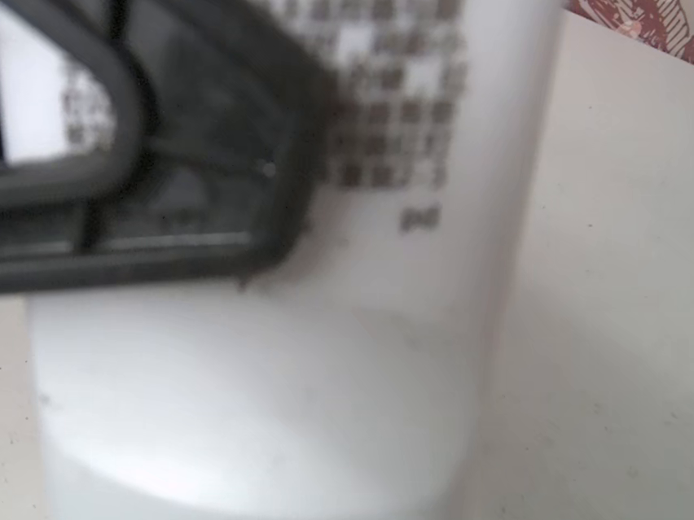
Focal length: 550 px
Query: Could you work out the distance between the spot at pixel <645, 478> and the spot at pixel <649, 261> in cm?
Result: 13.7 cm
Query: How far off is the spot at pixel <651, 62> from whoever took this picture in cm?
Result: 50.9 cm
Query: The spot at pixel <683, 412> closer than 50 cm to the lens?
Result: Yes
